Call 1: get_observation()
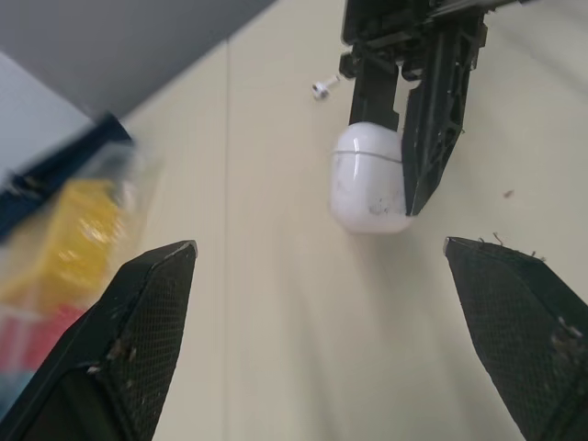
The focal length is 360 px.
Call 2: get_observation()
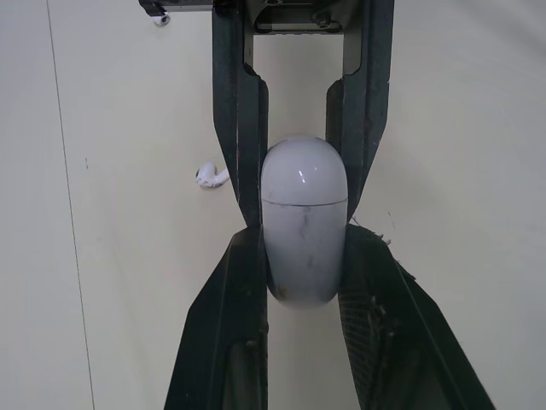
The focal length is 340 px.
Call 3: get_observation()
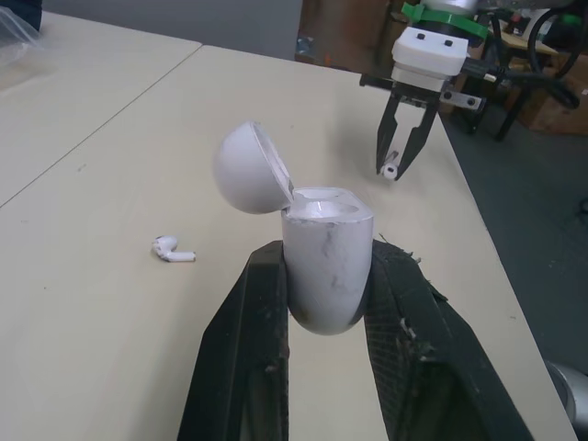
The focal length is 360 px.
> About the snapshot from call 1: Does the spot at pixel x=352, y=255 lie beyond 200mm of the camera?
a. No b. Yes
b.
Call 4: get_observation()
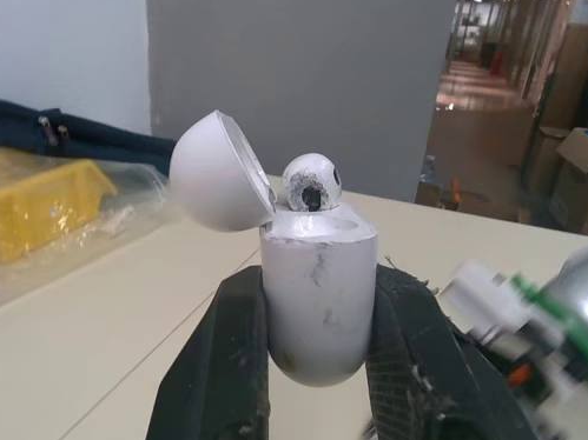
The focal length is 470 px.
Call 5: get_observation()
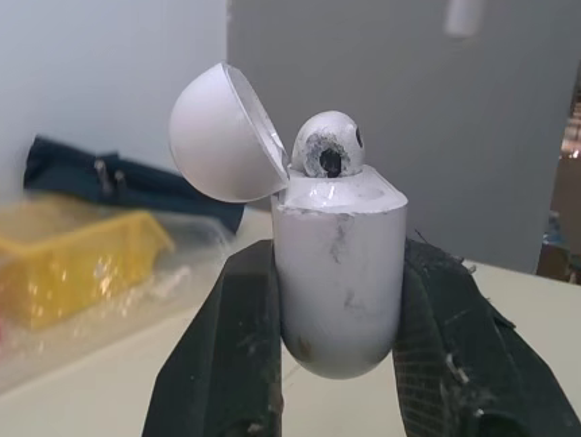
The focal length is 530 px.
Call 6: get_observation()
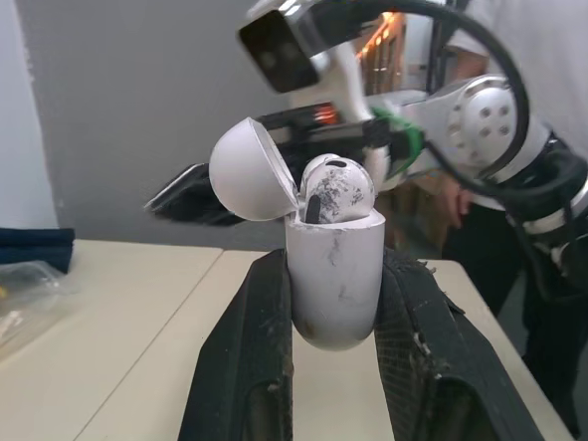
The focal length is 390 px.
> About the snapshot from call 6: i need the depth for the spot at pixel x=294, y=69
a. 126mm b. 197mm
b.
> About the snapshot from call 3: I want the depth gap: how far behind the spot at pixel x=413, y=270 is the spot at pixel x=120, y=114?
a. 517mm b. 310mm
b.
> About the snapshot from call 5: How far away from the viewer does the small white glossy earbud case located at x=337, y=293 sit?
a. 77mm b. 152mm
a.
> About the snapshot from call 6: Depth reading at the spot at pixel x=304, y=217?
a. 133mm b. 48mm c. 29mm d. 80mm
d.
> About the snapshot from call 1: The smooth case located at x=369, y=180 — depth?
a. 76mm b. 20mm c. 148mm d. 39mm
c.
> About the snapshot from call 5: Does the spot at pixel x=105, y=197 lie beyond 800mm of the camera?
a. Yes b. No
b.
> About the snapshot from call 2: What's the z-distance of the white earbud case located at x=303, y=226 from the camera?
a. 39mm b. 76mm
b.
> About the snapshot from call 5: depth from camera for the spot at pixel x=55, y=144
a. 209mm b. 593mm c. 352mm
b.
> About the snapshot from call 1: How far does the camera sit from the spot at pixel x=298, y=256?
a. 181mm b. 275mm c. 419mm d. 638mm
b.
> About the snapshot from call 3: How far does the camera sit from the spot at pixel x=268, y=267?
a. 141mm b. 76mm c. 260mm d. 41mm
b.
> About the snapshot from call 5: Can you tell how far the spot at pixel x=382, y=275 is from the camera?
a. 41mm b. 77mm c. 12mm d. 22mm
b.
